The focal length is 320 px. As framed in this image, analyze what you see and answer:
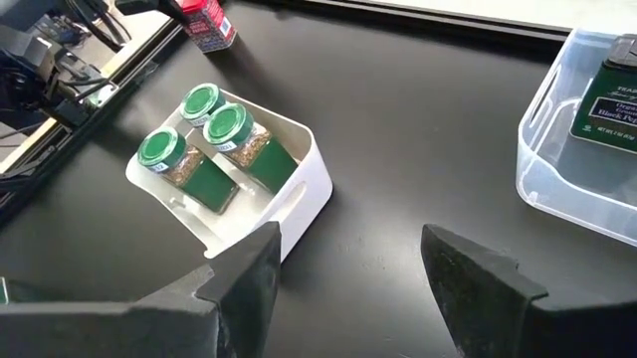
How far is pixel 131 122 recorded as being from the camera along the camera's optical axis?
548mm

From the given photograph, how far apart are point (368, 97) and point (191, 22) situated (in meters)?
0.343

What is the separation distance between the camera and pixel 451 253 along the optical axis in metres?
0.084

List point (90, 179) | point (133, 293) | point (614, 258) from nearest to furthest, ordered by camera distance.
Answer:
point (614, 258) < point (133, 293) < point (90, 179)

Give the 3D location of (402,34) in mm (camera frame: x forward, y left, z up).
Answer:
(422, -105, 191)

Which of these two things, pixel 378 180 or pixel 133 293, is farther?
pixel 133 293

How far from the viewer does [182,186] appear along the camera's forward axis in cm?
31.2

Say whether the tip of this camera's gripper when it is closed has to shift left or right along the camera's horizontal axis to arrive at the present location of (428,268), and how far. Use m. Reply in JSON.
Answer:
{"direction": "right", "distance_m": 0.022}

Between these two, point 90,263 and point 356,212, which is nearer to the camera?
point 356,212

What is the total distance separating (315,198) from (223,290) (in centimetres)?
24.4

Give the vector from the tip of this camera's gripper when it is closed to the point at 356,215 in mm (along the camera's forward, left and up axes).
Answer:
(205, -23, -16)

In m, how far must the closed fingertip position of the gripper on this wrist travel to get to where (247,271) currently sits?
0.046

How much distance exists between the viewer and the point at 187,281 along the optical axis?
0.216 ft

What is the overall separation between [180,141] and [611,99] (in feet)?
1.148

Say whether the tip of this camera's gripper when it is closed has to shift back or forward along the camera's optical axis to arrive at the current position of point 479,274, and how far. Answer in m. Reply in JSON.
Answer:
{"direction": "back", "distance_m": 0.037}

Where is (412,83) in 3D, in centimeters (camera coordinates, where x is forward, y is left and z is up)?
(37.4, -10.5, 11.3)

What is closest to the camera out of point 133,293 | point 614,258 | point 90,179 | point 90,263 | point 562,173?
point 614,258

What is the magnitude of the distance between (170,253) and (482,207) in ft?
1.095

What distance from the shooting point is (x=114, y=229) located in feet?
1.405

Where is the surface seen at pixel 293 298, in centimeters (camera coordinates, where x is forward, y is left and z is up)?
(29.5, 2.7, -10.9)

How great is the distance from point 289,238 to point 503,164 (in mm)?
206

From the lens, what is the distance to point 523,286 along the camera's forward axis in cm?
6.3

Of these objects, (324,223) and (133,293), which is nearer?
(324,223)

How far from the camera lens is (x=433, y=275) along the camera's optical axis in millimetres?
95

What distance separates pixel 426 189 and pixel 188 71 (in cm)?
47.3

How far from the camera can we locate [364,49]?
433 millimetres

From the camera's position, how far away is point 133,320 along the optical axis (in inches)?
1.46
